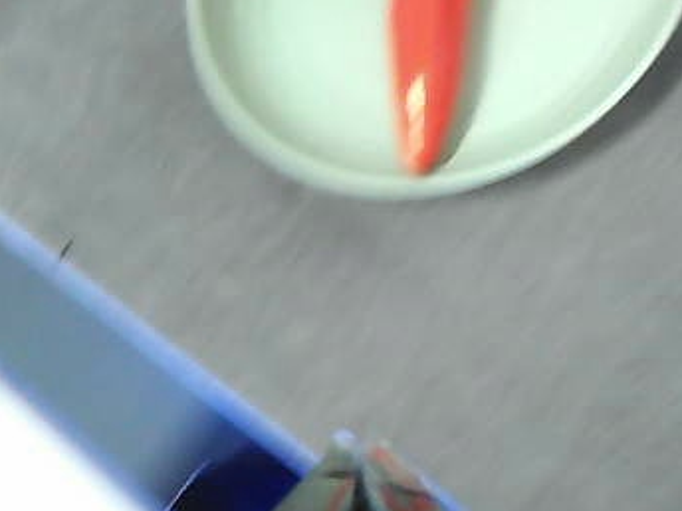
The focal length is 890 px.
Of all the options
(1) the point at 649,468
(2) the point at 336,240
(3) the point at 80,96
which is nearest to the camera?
(1) the point at 649,468

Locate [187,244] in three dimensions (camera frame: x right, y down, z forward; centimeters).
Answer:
(-6.3, -0.4, 37.0)

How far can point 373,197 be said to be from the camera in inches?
13.76

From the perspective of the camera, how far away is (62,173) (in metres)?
0.397

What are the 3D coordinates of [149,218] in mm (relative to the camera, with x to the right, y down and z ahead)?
(-80, -15, 378)

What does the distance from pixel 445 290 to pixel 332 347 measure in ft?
0.158

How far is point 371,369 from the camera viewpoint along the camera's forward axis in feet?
1.088

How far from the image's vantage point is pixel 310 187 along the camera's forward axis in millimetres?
363

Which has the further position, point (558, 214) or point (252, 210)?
point (252, 210)

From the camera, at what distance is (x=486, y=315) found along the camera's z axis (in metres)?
0.325

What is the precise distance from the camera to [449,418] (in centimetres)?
31.8

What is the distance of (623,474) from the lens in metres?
0.295

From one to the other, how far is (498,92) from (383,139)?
0.048 metres

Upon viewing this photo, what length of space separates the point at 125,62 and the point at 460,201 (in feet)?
0.553

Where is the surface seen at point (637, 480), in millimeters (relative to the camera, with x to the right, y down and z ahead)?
(99, 75, 293)

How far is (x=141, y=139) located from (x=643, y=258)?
0.214m

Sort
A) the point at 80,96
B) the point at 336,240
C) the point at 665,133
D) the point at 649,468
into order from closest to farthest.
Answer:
the point at 649,468, the point at 665,133, the point at 336,240, the point at 80,96

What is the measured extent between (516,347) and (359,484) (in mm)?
213

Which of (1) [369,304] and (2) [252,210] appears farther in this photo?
(2) [252,210]

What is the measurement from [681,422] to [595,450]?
2.9cm

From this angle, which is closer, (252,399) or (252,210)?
(252,399)

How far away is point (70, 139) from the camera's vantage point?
40.2 cm

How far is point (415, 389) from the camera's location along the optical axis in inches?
12.77
